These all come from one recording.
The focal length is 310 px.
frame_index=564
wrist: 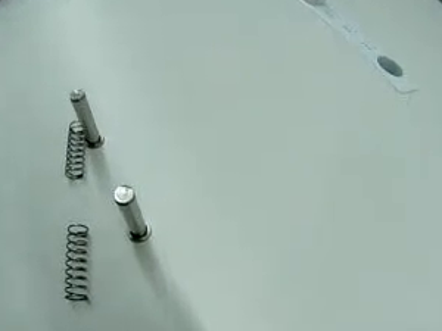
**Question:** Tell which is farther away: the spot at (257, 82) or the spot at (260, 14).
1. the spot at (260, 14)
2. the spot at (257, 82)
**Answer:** 1. the spot at (260, 14)

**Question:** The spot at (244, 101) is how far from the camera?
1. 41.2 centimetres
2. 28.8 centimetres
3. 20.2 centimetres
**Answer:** 2. 28.8 centimetres

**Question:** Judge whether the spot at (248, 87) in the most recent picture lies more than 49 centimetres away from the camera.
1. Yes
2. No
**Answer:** 2. No

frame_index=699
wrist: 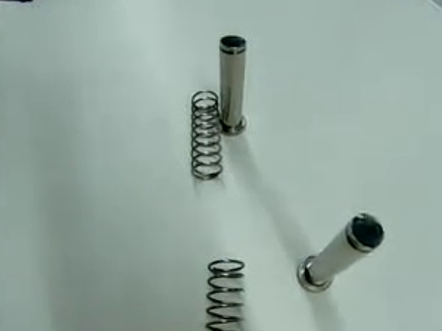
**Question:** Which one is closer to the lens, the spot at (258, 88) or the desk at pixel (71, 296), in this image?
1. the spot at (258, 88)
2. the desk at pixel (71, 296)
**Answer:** 2. the desk at pixel (71, 296)

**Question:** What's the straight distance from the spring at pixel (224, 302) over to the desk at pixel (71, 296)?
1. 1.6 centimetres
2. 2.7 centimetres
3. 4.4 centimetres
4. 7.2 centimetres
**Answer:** 4. 7.2 centimetres

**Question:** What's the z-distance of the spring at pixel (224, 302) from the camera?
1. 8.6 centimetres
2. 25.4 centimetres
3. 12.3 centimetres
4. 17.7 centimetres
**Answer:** 3. 12.3 centimetres

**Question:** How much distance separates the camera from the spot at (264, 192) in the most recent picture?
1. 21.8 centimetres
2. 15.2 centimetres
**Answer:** 2. 15.2 centimetres

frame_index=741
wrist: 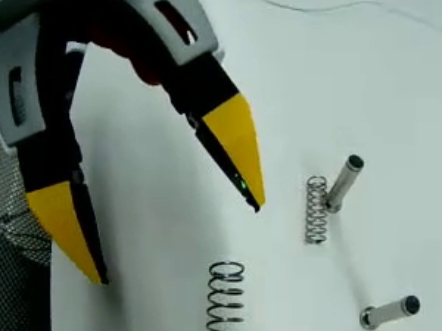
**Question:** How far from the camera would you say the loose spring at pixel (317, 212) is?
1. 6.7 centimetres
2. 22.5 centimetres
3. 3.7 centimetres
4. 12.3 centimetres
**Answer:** 2. 22.5 centimetres

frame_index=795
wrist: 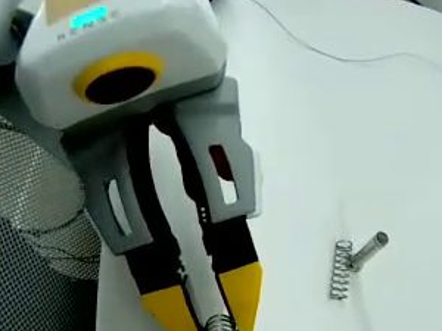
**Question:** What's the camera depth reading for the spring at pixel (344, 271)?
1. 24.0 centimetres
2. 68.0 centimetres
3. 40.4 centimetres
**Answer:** 1. 24.0 centimetres

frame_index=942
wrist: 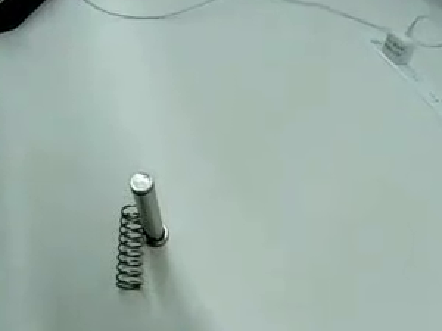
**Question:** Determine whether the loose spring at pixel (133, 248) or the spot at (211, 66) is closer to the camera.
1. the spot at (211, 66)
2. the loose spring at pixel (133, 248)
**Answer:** 2. the loose spring at pixel (133, 248)

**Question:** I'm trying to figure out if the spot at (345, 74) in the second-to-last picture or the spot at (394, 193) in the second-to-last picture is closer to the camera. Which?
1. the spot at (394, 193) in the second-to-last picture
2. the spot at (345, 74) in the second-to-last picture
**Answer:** 1. the spot at (394, 193) in the second-to-last picture

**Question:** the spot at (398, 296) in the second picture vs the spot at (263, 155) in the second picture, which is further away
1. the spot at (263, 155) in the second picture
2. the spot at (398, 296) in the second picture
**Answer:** 1. the spot at (263, 155) in the second picture

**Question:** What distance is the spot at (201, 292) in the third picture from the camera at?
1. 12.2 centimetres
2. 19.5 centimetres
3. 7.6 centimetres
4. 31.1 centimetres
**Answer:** 2. 19.5 centimetres

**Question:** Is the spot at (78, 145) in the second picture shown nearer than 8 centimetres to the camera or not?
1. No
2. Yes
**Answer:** 1. No

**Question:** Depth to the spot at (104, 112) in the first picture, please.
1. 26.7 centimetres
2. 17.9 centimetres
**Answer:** 1. 26.7 centimetres

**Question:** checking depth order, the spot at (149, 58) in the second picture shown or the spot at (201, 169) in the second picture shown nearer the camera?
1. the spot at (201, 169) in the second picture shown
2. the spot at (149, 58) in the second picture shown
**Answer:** 1. the spot at (201, 169) in the second picture shown

